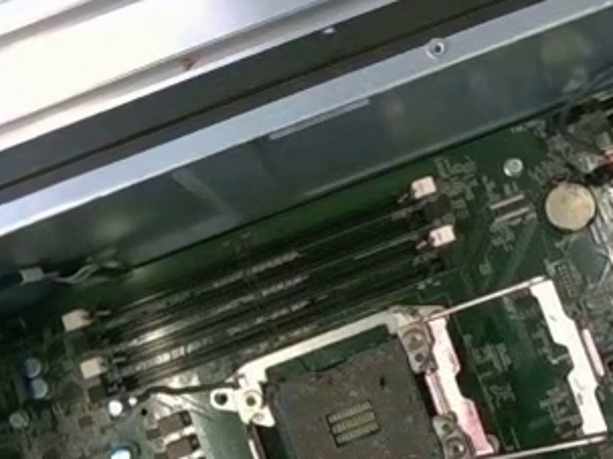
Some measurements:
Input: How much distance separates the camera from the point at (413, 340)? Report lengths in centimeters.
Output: I'd estimate 31.8cm.
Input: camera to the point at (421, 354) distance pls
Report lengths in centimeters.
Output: Close to 31.8cm.
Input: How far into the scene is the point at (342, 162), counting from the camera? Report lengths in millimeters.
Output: Roughly 297mm.
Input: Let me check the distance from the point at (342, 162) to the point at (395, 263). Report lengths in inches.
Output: Looks like 2.1in.
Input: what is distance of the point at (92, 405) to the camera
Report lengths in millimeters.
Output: Estimated at 331mm.
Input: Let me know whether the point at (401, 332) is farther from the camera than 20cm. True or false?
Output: True.
